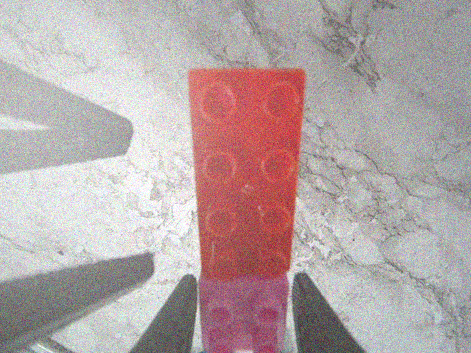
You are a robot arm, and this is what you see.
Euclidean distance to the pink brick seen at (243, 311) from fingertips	2 cm
